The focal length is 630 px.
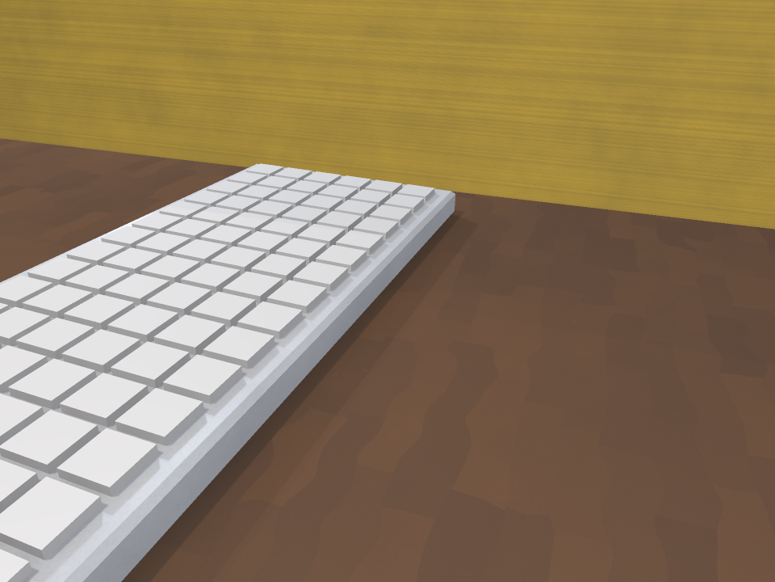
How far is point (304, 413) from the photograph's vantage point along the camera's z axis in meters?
0.197

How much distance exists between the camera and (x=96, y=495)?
14.2 cm

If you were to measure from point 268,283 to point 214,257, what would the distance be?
0.038 meters

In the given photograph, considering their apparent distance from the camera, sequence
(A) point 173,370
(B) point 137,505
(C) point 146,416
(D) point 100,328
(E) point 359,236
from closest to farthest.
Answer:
(B) point 137,505, (C) point 146,416, (A) point 173,370, (D) point 100,328, (E) point 359,236

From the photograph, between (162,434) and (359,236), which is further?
(359,236)

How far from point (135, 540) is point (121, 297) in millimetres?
110

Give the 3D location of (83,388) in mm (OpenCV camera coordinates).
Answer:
(-86, 27, 178)

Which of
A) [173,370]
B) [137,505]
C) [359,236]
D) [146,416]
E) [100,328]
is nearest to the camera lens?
[137,505]

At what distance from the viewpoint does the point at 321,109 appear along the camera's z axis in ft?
2.158

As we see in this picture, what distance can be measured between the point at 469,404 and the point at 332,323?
0.185 ft

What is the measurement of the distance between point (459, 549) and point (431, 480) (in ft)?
0.077

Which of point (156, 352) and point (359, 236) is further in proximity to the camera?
point (359, 236)

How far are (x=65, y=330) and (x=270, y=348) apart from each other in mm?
67

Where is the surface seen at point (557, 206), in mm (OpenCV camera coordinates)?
(101, -50, 376)

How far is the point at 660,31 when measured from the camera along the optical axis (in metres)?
0.536

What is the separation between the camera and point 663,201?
0.594 meters

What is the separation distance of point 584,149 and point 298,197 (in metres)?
0.364

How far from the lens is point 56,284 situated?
0.240 meters

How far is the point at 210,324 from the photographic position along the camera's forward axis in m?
0.211

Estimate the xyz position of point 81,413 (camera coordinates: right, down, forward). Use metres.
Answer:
(-0.083, 0.033, 0.170)

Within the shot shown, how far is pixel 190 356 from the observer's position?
0.652ft

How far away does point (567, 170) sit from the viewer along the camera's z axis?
0.608 m
